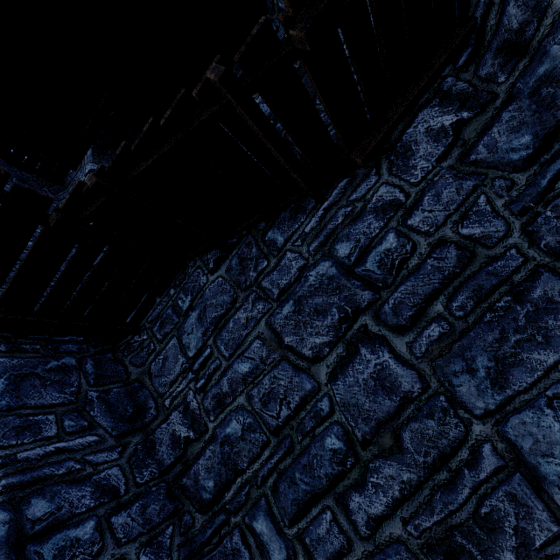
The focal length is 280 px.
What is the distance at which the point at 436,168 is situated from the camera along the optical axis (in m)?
2.76

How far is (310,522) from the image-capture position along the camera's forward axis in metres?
2.58

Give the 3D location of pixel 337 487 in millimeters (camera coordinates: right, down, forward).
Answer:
(519, 1880, 2533)

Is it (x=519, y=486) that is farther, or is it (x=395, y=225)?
(x=395, y=225)

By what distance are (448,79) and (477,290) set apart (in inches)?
88.6

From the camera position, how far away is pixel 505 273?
2281 mm

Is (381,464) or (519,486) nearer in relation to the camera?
(519,486)

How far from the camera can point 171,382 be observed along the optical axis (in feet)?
12.7

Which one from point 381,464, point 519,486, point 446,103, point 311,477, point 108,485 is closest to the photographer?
point 519,486

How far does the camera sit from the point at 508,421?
2.06m

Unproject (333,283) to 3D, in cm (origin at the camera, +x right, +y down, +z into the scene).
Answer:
(58, 4, 302)

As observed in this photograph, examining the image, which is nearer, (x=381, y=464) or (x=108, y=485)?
(x=381, y=464)

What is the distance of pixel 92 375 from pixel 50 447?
1132 mm

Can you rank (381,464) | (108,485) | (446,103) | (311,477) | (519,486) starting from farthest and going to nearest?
(108,485), (446,103), (311,477), (381,464), (519,486)

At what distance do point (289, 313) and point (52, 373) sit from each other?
3.23m

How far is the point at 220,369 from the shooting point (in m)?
3.51

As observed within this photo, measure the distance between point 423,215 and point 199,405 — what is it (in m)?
3.38

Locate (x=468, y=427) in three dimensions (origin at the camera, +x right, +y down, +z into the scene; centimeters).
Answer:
(146, 114, 217)

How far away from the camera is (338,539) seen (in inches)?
95.9

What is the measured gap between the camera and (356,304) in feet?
9.32

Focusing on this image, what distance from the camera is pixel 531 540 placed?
187 cm

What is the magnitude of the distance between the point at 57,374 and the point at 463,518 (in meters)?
4.62

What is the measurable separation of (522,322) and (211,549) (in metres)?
3.70
